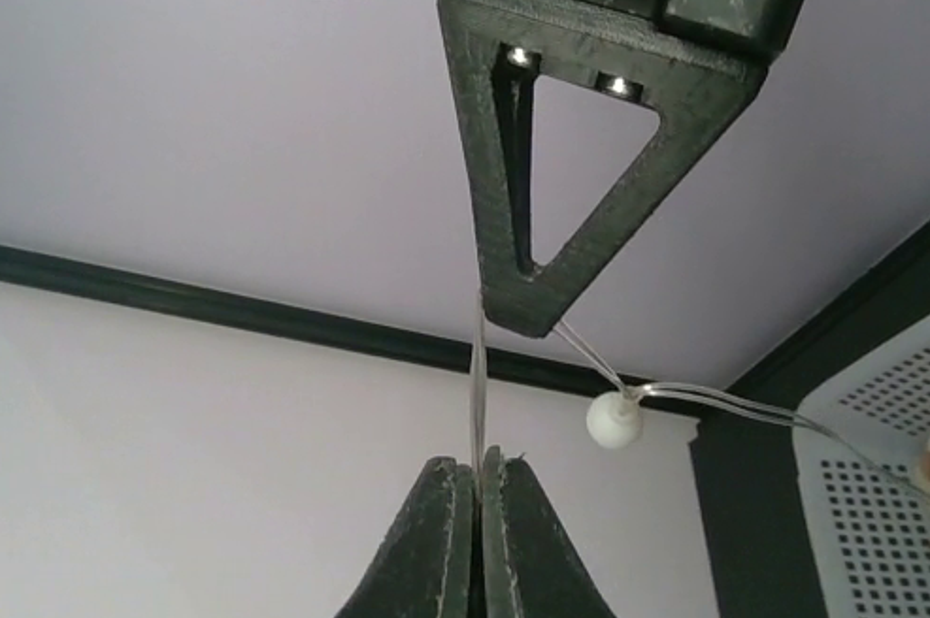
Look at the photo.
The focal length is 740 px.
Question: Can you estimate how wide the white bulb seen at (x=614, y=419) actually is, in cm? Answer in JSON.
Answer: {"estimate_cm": 1.4}

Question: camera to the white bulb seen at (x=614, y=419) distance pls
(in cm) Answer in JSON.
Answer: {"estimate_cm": 19.1}

